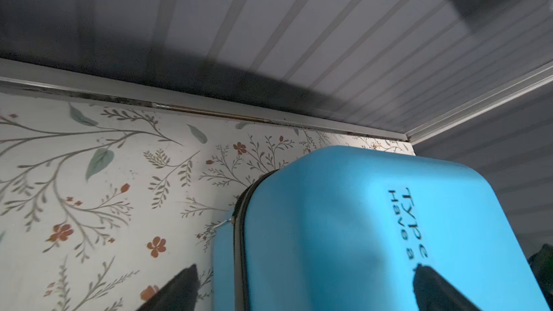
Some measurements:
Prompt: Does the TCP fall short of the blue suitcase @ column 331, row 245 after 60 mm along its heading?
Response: no

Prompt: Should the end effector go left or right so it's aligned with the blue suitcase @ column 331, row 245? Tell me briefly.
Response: Should be right.

